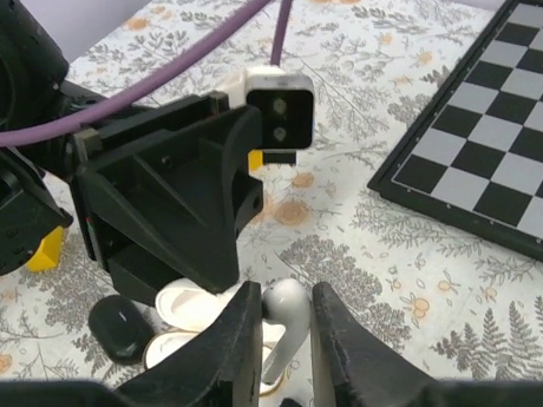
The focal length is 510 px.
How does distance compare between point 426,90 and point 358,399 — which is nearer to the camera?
point 358,399

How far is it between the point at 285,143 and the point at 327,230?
0.467 feet

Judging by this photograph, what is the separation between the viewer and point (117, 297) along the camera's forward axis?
0.415 meters

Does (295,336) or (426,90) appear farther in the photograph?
(426,90)

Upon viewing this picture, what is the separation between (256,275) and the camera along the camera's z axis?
42.5cm

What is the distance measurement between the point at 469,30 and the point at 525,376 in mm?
400

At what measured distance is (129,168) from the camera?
0.752 ft

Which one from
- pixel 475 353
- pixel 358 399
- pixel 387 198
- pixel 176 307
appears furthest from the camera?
pixel 387 198

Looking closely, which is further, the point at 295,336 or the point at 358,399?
the point at 295,336

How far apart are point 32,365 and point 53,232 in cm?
12.4

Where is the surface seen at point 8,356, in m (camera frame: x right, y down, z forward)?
(-0.219, 0.128, 0.425)

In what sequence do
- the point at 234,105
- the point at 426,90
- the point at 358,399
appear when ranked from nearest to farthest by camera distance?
the point at 358,399
the point at 234,105
the point at 426,90

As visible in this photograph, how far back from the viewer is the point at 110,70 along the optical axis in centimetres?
66.8

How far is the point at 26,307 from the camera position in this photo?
45.3cm

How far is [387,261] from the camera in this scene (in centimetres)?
40.9

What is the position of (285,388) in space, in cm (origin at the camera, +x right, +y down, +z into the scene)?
(1.0, 13.3, 35.9)

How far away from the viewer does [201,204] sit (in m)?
0.226

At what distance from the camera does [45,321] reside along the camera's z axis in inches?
17.33

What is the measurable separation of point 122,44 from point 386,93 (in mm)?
376

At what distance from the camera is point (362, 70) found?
0.567 meters

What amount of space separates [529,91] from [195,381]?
19.01 inches

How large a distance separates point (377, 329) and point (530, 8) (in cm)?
40.0

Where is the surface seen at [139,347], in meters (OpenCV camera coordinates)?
(-0.100, 0.110, 0.387)
